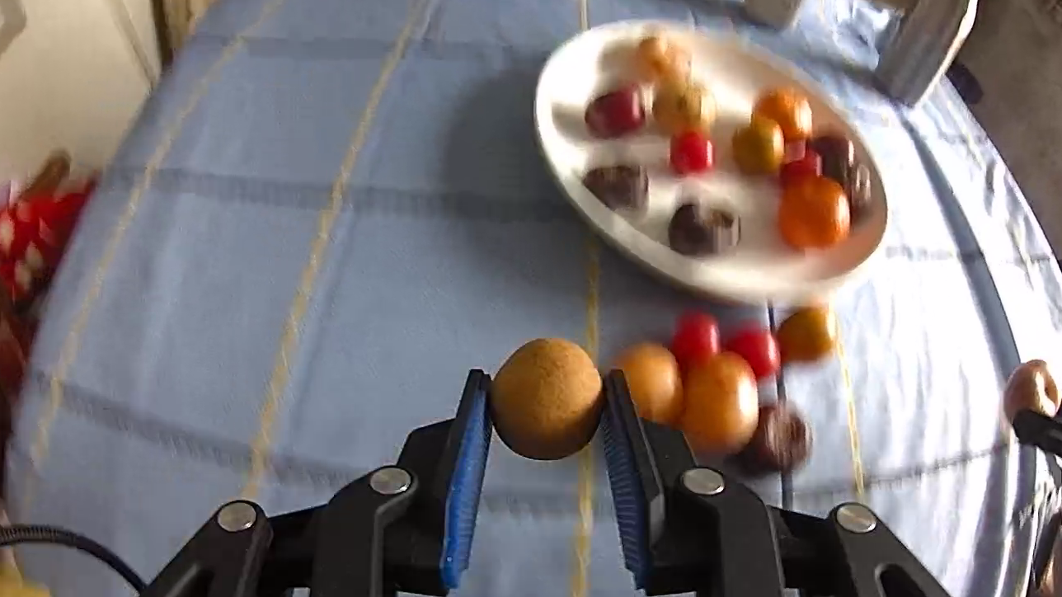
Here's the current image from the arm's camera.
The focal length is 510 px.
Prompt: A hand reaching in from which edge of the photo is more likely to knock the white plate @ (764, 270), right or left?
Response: right

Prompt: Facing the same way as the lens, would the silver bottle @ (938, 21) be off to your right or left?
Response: right

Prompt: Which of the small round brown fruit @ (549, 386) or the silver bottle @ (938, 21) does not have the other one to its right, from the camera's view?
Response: the silver bottle

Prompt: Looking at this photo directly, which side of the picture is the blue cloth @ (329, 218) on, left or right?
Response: left

